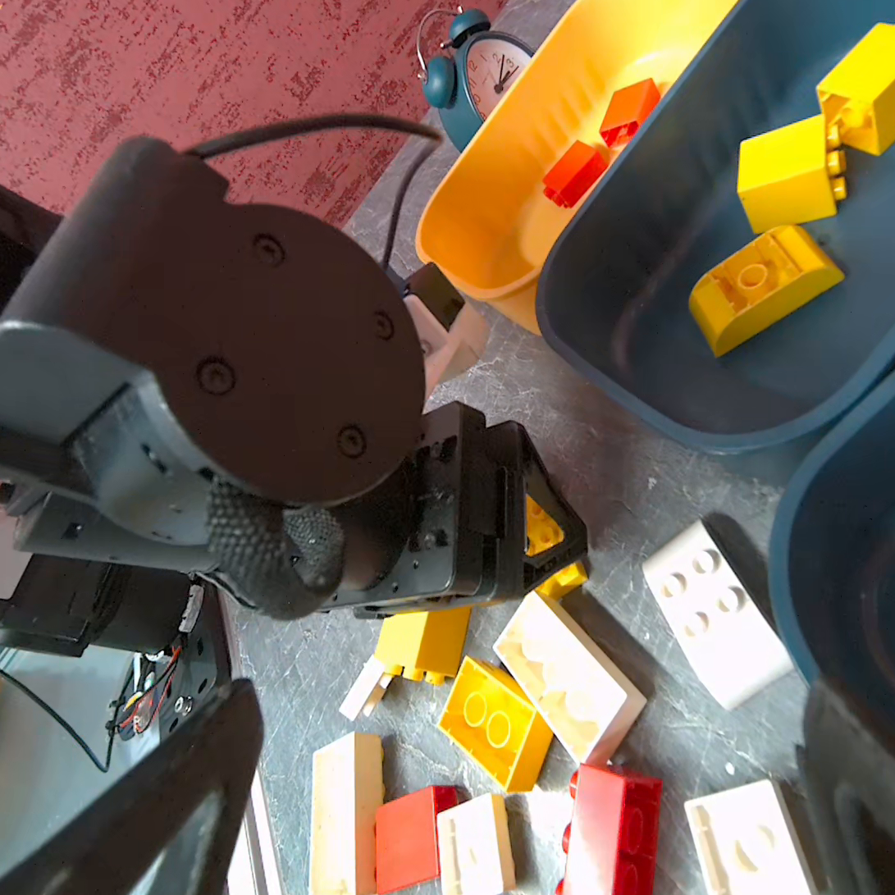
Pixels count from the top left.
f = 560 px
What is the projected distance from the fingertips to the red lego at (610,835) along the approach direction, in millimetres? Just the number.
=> 44
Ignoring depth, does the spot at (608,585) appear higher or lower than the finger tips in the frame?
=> higher
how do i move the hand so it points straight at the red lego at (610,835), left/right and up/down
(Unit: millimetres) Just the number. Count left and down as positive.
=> (-32, +122)
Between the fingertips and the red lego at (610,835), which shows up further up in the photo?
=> the fingertips
